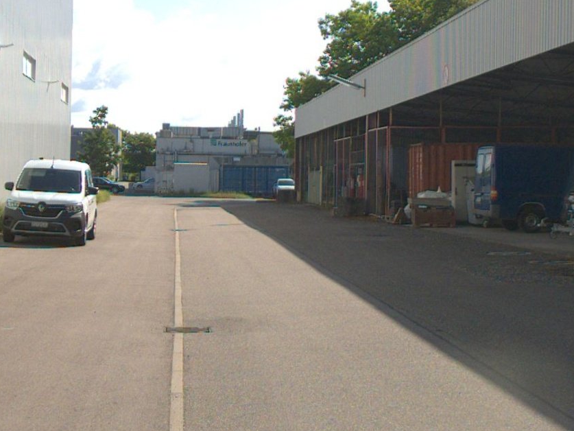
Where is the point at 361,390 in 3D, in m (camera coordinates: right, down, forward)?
(0.53, 1.22, 8.21)

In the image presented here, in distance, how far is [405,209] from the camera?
36949mm

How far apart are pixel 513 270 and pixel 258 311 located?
6.29 metres

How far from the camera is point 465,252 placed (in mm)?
22911

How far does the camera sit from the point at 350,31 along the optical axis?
7735cm

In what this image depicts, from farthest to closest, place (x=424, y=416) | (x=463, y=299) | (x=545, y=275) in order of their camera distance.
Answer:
(x=545, y=275) → (x=463, y=299) → (x=424, y=416)

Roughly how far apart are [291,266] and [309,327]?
7655 mm

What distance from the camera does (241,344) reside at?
1066cm

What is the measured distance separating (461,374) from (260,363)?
1.70 meters

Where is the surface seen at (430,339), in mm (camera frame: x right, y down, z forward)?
(1351, 1117, 10707)

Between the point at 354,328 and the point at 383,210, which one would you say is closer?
the point at 354,328

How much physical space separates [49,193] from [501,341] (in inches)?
595

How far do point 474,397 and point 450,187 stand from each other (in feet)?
100

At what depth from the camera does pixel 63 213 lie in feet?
76.8

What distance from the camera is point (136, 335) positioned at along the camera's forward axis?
1141 centimetres

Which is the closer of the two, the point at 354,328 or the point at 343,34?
the point at 354,328

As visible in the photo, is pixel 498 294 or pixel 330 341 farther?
pixel 498 294

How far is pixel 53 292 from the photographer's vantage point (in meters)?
14.8

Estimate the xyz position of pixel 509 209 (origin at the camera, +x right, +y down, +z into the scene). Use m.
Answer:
(6.02, -0.16, 30.73)

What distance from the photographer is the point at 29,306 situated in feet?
42.8

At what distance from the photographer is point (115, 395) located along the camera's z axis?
7.99 meters

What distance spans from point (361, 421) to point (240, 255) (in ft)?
50.5

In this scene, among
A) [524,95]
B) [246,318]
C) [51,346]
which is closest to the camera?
[51,346]
